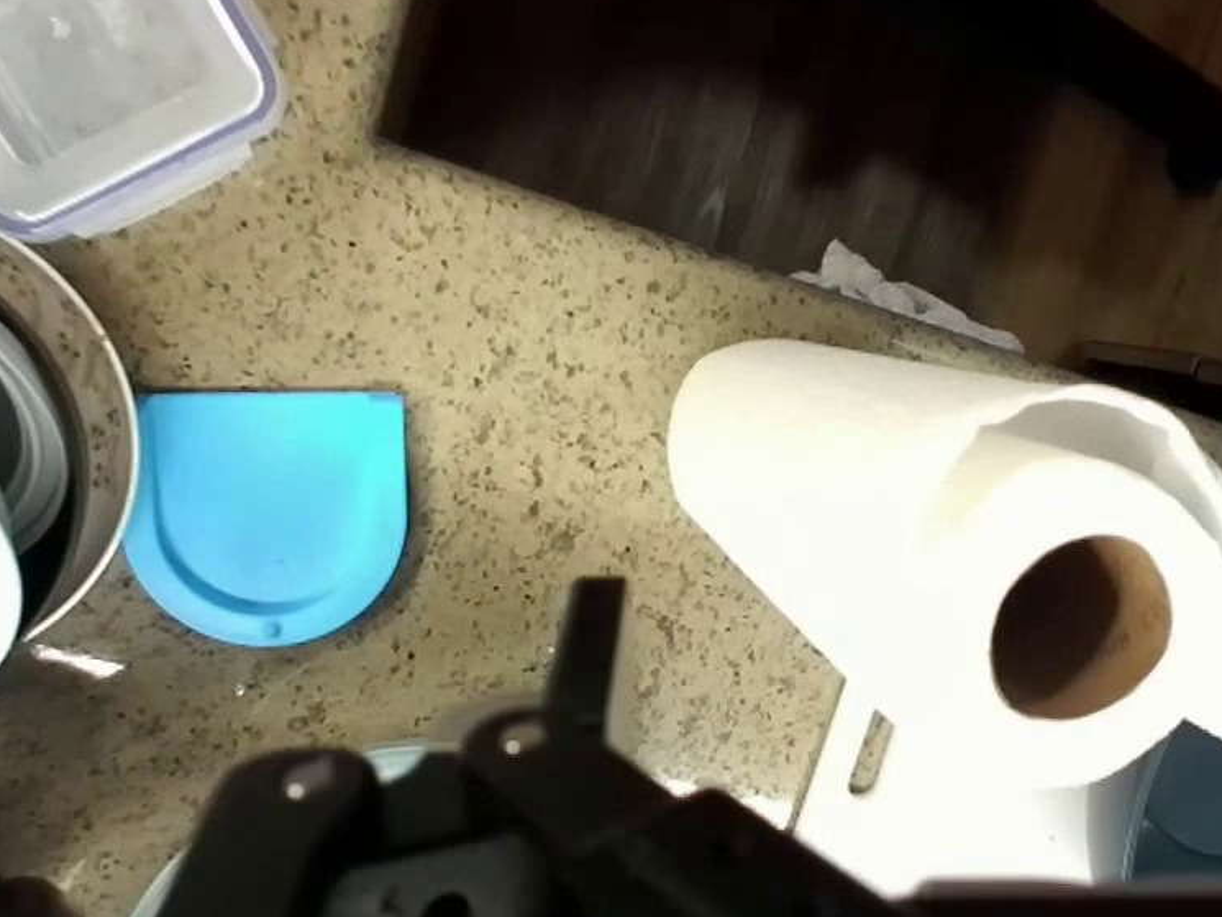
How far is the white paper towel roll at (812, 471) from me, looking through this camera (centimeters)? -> 31.8 centimeters
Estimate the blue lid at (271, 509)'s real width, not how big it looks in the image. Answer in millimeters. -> 104 millimeters
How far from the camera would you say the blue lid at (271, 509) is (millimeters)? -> 483 millimeters
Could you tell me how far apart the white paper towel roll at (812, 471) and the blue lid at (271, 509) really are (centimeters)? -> 26.6 centimeters
